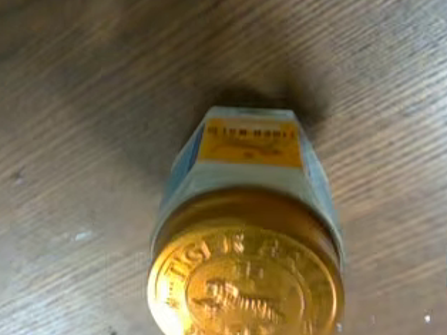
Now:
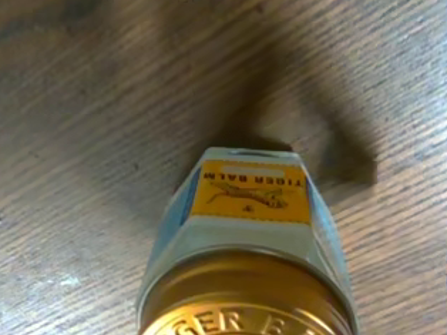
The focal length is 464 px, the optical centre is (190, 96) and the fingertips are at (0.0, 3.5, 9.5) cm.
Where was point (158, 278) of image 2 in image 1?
[167, 216]
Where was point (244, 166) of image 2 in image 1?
[243, 122]
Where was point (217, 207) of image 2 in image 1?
[219, 154]
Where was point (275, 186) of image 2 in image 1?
[272, 137]
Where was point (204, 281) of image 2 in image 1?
[209, 211]
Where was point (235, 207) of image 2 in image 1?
[236, 154]
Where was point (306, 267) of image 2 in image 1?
[298, 200]
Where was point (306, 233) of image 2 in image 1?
[299, 174]
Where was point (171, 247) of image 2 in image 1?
[179, 191]
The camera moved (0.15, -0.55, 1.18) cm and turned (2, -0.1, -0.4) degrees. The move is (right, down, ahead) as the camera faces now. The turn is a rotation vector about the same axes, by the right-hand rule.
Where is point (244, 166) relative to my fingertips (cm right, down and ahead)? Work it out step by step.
In image 1: (243, 122)
Lens distortion: small
With the camera's turn undone = (243, 122) rotated by (-2, 0.1, 0.4) degrees = (244, 139)
Shift in y = 139 − 166 = -27 px
Pixels from centre = 139 − 96 = 43 px
Depth = (focal length × move down − pixels from centre × move ahead) ÷ shift = (464 × (-0.55) − 43 × 1.18) ÷ (-27) = (-255.2 − 50.74) ÷ (-27) = -305.94 ÷ (-27) = 11.3 cm
Right of the camera = (x − centre x) × depth ÷ focal length = (244 − 190) × 11.3 ÷ 464 = 1.3 cm
Down from the camera = (y − centre y) × depth ÷ focal length = (166 − 96) × 11.3 ÷ 464 = 1.7 cm
From the fingertips = (right, down, depth) − fingertips = (1.3, 1.7, 11.3) − (0.0, 3.5, 9.5) = (1.3, -1.8, 1.8) cm
Is that point where the fingertips would close? no
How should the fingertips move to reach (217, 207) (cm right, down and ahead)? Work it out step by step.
In image 1: (219, 154)
Lens distortion: small
With the camera's turn undone = (219, 154) rotated by (-2, 0.1, 0.4) degrees = (219, 171)
Shift in y = 171 − 207 = -36 px
Pixels from centre = 171 − 96 = 75 px
Depth = (focal length × move down − pixels from centre × move ahead) ÷ shift = (464 × (-0.55) − 75 × 1.18) ÷ (-36) = (-255.2 − 88.5) ÷ (-36) = -343.7 ÷ (-36) = 9.5 cm
Right of the camera = (x − centre x) × depth ÷ focal length = (217 − 190) × 9.5 ÷ 464 = 0.6 cm
Down from the camera = (y − centre y) × depth ÷ focal length = (207 − 96) × 9.5 ÷ 464 = 2.3 cm
From the fingertips = (right, down, depth) − fingertips = (0.6, 2.3, 9.5) − (0.0, 3.5, 9.5) = (0.6, -1.2, 0.0) cm
Is that point where the fingertips would close? maybe
